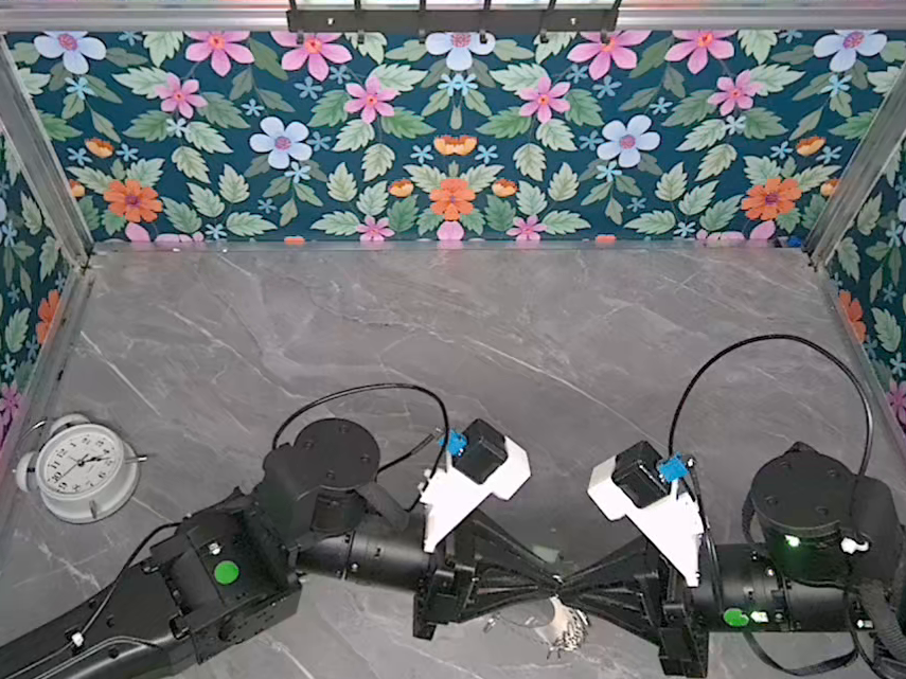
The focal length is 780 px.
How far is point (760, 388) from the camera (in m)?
1.066
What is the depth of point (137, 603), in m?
0.488
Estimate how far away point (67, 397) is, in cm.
106.2
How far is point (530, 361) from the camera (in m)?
1.090
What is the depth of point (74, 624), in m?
0.466
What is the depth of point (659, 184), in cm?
118.8
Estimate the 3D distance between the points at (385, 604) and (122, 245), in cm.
73.7
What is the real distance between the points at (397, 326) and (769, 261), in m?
0.603
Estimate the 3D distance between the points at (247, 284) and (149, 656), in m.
0.777
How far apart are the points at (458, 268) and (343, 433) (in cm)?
72.3
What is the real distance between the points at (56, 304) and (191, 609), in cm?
87.7
